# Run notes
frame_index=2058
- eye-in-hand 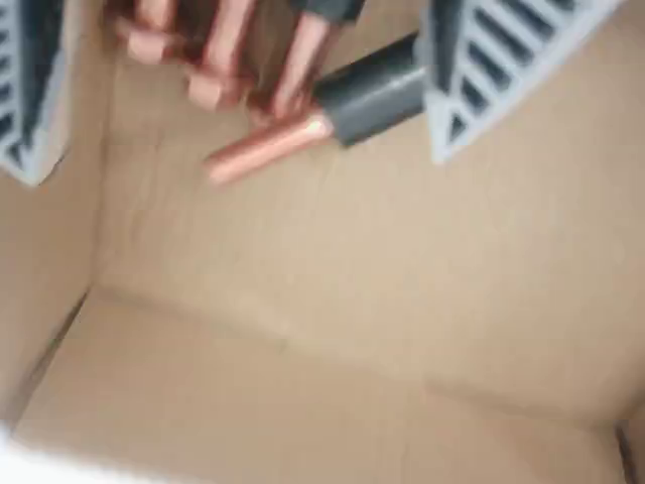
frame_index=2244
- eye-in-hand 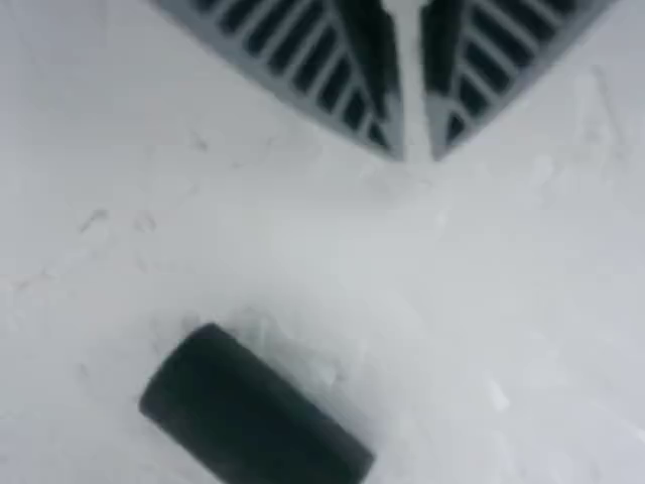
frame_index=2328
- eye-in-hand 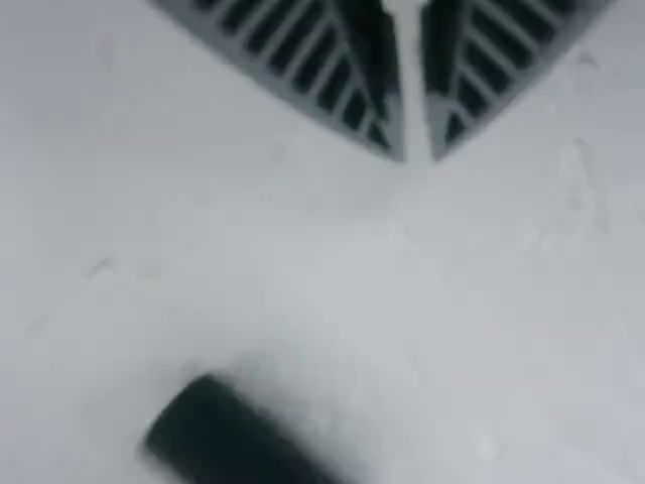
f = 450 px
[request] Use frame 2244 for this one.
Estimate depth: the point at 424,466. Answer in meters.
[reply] around 0.141m
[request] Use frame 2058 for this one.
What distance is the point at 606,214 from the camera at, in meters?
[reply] around 0.143m
